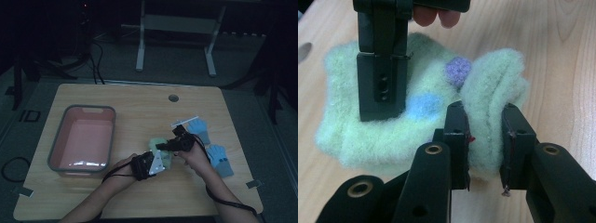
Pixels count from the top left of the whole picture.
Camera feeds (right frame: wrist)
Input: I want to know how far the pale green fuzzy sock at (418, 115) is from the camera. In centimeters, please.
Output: 9.5 cm
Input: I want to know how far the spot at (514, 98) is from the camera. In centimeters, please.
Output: 9.5 cm
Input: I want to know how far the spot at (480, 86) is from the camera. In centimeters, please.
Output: 8.8 cm
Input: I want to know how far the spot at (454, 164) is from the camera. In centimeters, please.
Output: 7.7 cm
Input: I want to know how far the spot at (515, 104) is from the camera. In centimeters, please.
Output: 9.7 cm
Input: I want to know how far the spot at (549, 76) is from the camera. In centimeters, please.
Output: 15.0 cm
